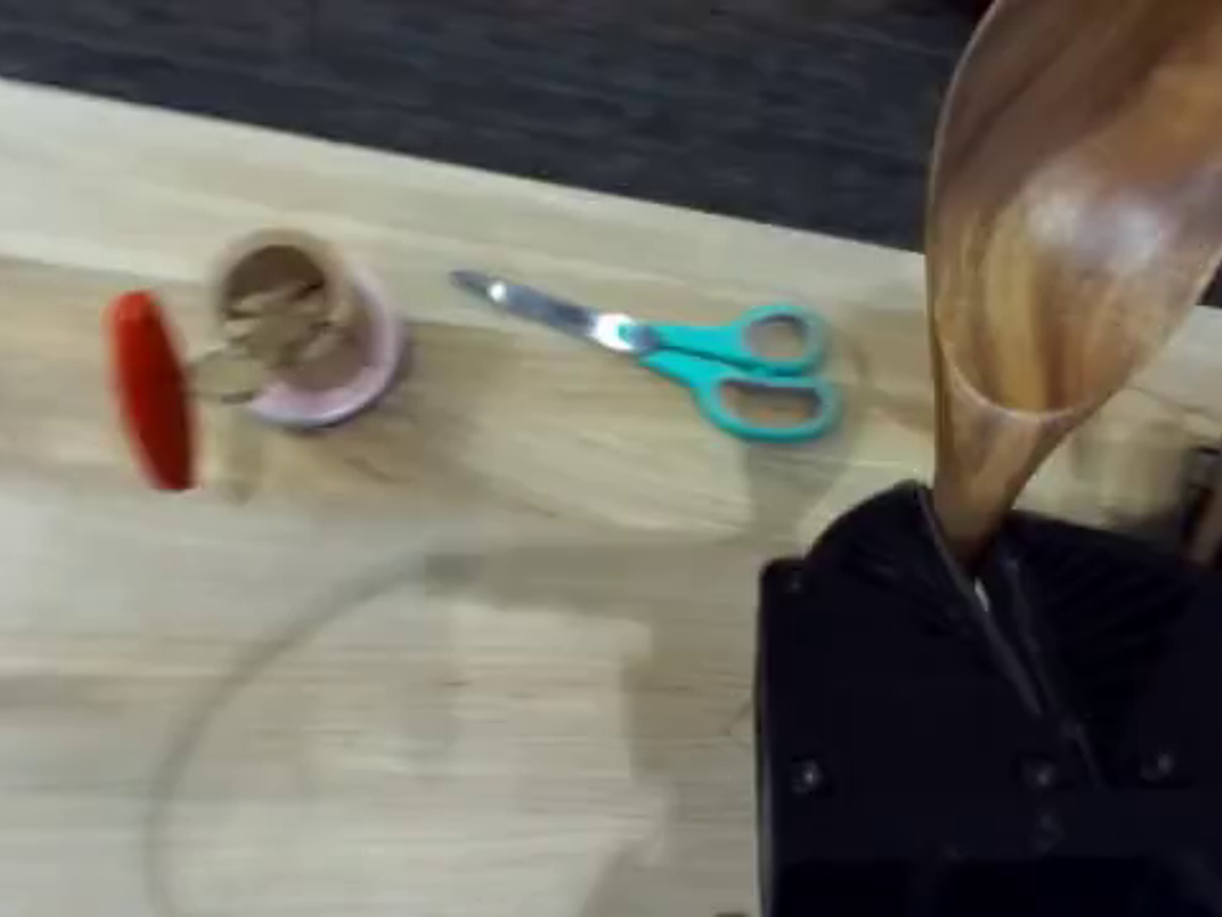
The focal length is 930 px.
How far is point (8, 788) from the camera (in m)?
0.381
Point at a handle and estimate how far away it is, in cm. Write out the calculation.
Pixel: (148, 373)
Edges: (133, 294), (169, 490)
Size in the image = sqrt((169 - 133)**2 + (490 - 294)**2) = 199 px
Actual size ~ 7.5 cm
Depth = focal length * actual size / size in the image = 930 * 7.5 / 199 = 35.1 cm
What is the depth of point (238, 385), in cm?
33.8
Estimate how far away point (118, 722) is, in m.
0.395
